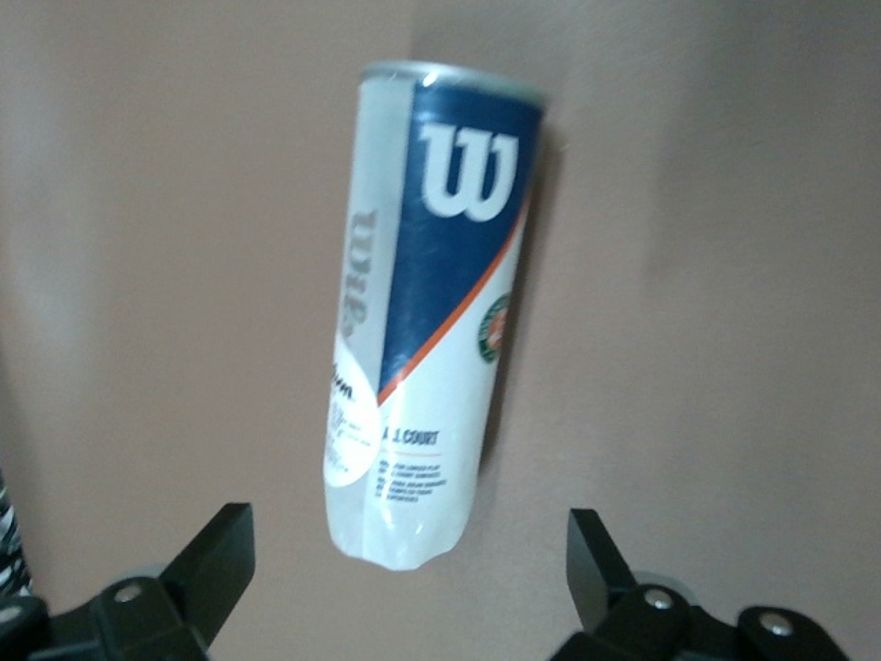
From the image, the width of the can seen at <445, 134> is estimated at sixty-nine millimetres.
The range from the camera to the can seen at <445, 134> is one hundred eighty-four millimetres.
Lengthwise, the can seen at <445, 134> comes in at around two hundred six millimetres.
